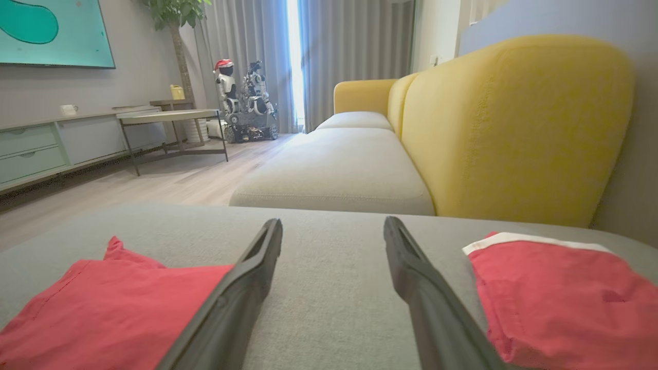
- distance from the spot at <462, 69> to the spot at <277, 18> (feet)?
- 11.6 ft
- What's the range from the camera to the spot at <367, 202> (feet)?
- 2.1 ft
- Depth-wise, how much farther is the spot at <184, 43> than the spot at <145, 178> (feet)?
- 3.7 ft
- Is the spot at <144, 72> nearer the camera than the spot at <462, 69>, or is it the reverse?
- the spot at <462, 69>
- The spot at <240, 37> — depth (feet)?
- 11.1 ft
